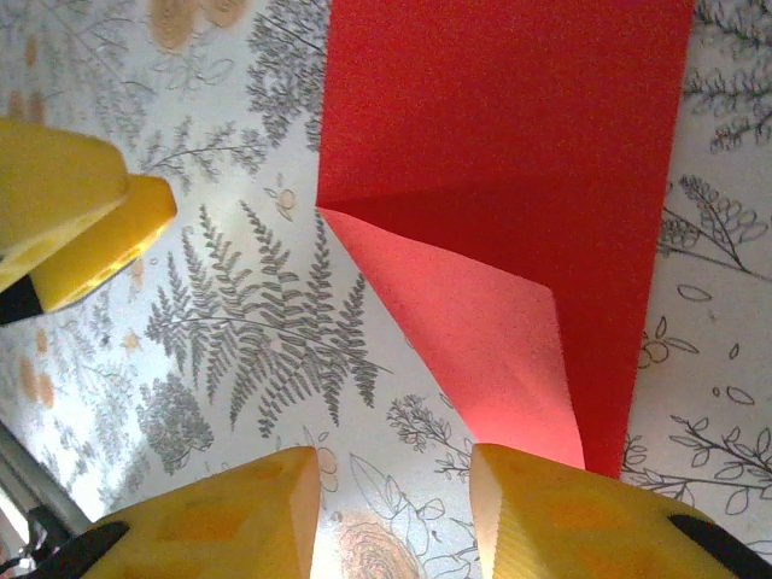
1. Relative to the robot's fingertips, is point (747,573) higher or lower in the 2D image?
Lower
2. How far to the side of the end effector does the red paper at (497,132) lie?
Right: 0.028 m
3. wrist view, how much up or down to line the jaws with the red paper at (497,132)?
Up: 0.057 m
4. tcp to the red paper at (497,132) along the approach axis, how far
0.060 m
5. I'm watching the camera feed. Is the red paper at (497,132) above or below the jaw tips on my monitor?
Above
